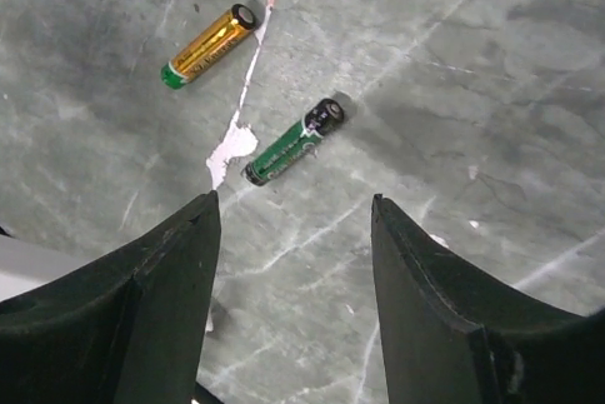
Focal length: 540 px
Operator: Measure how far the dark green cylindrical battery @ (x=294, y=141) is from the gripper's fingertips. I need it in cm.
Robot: 3.8 cm
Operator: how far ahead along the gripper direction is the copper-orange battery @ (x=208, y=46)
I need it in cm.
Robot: 6.5 cm
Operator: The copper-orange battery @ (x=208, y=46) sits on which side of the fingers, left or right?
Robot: Left
